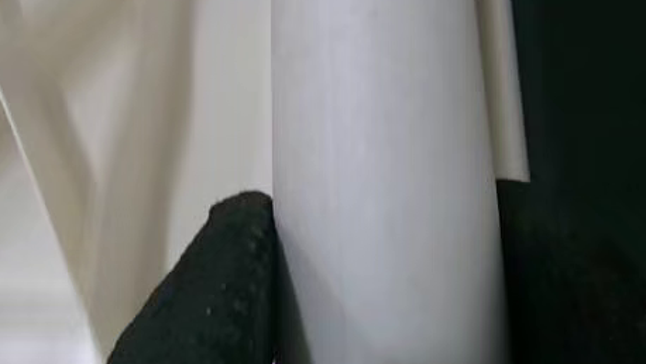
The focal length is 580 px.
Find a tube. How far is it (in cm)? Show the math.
Position in the image: (381, 160)
Edge pixels: (273, 171), (489, 150)
Size in the image = √((489 - 273)² + (171 - 150)²) = 217 px
Real size ≈ 3.2 cm
Depth = focal length · real size / size in the image = 580 · 3.2 / 217 = 8.6 cm
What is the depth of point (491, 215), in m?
0.083
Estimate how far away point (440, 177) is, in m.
0.079
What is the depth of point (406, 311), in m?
0.074
